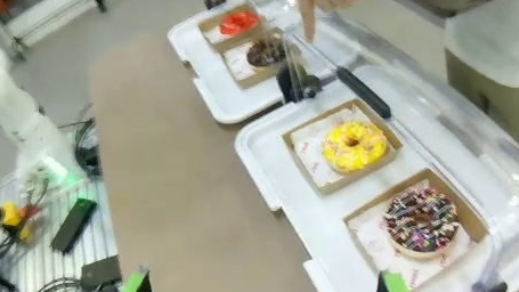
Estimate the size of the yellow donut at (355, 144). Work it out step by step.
True size ≈ 9.4 cm
Edge pixels: (325, 159), (381, 131)
Size in the image = √((381 − 325)² + (159 − 131)²) = 63 px
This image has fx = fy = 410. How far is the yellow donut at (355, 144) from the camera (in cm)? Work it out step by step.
Depth = focal length × true size ÷ size in the image = 410 × 9.4 ÷ 63 = 61.2 cm
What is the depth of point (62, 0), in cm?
396.1
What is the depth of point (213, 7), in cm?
102.3
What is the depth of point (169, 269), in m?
0.60
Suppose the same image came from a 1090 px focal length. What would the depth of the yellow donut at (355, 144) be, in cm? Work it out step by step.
Depth = focal length × true size ÷ size in the image = 1090 × 9.4 ÷ 63 = 162.6 cm
